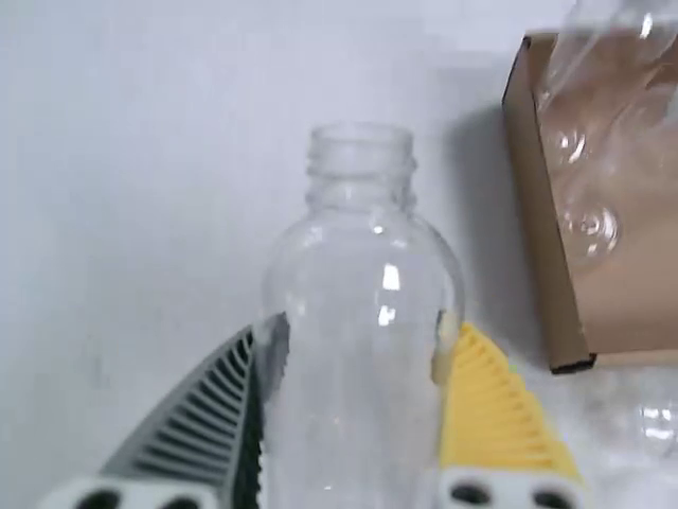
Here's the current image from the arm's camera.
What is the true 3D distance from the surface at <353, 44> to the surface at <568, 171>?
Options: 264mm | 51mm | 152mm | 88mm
152mm
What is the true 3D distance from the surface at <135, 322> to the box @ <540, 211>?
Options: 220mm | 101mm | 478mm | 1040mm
220mm
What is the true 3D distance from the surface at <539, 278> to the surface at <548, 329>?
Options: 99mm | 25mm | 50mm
25mm
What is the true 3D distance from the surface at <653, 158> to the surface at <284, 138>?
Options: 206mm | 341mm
206mm
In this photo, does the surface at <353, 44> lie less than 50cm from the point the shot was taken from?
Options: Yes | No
Yes
